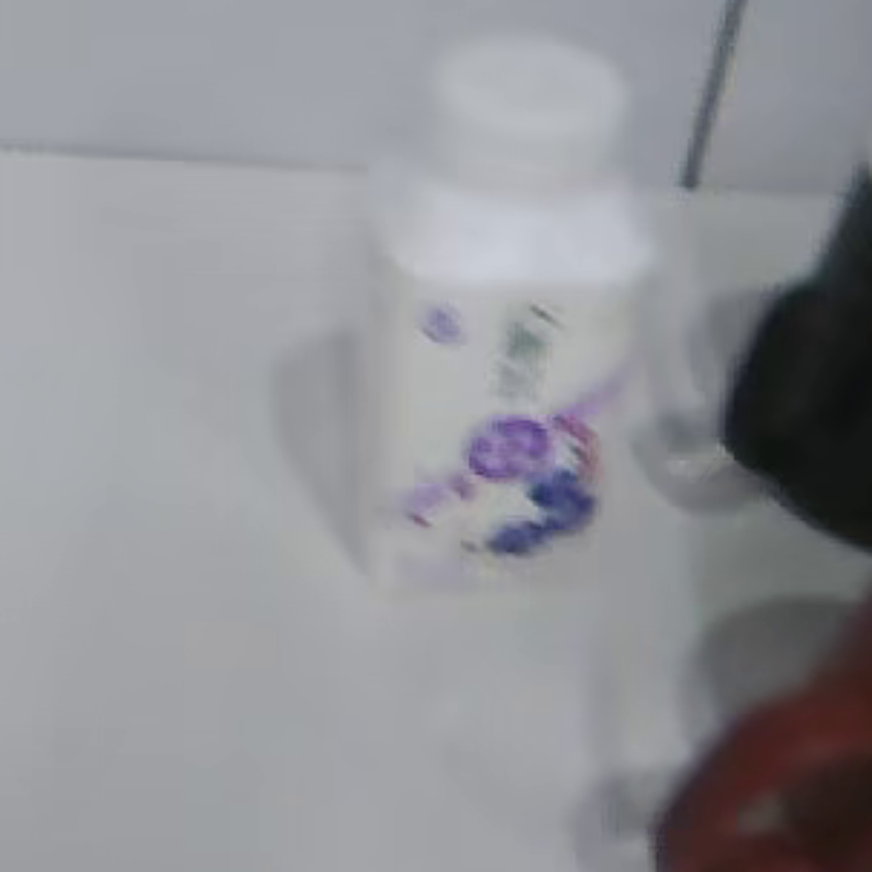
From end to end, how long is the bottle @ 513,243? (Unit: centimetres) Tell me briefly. The object referred to as the bottle @ 513,243 is roughly 12.1 centimetres long.
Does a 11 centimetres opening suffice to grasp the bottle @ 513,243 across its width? yes
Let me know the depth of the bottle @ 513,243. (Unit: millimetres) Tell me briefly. Looking through the camera, the bottle @ 513,243 is about 281 millimetres away.
